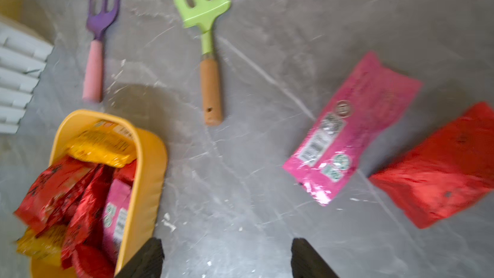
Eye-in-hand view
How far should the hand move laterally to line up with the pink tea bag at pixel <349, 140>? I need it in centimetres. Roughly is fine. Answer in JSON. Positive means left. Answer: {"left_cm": -11}
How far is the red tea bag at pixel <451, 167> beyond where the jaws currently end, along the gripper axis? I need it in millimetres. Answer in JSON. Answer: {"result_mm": 67}
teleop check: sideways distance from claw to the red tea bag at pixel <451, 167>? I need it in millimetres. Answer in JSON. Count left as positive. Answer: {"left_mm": -177}
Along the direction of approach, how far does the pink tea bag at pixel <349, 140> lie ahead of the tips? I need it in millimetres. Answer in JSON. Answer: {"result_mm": 98}
